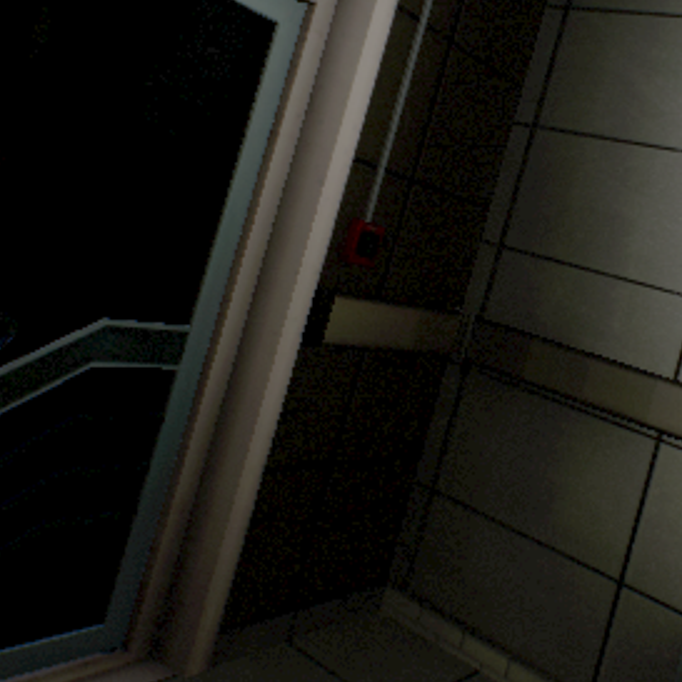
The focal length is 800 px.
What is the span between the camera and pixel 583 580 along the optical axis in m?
2.73

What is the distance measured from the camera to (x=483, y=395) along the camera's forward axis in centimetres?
305

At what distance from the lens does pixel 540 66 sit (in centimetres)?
295

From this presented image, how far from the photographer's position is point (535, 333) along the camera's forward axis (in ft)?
9.53

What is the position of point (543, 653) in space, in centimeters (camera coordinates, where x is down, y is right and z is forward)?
(106, 72, 282)

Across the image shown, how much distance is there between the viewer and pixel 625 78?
8.86ft

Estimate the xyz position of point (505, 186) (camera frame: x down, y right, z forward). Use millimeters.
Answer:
(-610, 655, 3030)

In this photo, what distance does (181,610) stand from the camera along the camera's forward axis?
8.72ft

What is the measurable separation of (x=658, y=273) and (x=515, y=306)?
1.90 ft

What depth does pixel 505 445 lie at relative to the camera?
2965 millimetres

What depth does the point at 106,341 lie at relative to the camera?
231cm

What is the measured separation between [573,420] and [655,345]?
0.41 meters

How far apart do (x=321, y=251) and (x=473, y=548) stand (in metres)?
1.30

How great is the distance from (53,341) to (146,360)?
264 millimetres

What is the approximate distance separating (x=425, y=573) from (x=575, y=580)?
0.63m

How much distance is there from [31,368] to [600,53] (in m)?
2.11

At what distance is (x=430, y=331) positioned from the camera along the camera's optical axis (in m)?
2.95

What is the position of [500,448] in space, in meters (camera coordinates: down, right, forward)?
(0.39, 0.61, 2.98)
